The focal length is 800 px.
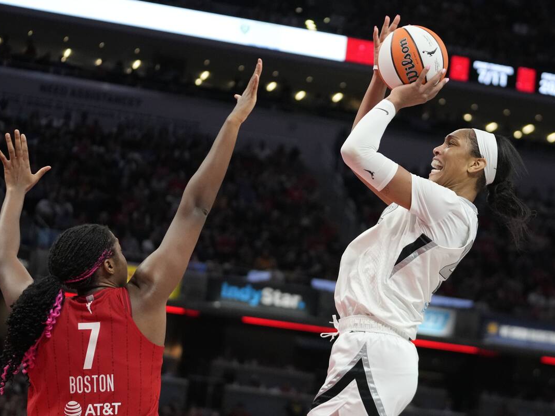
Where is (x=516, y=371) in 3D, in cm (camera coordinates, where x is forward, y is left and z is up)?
(2179, -651, -443)

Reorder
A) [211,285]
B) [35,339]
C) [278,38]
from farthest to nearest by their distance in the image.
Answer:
[278,38], [211,285], [35,339]

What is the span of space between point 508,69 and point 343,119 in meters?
4.80

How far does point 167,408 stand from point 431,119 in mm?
13186

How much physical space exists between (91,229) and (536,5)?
24.5 metres

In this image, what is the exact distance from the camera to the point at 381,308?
347cm

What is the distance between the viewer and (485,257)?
20949 mm

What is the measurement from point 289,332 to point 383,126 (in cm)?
1784

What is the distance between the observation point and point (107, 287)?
2889 mm

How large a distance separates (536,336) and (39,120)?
13416mm

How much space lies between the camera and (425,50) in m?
3.93

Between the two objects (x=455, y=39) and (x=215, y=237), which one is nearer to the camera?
(x=215, y=237)

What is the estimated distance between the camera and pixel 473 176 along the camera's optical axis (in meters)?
3.70

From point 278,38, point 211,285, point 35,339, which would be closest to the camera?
point 35,339

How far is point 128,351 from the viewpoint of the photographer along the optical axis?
2802 millimetres

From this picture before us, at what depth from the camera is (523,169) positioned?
386cm

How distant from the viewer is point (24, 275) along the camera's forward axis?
9.84ft

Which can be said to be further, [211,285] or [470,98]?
[470,98]

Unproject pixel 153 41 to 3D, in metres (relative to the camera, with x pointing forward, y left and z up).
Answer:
(21.90, 3.41, 4.59)

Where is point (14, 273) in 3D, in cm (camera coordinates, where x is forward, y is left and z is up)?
(299, 99, -25)

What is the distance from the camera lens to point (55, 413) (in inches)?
110

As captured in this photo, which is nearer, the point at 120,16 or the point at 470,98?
the point at 120,16

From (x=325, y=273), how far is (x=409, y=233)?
49.9 feet
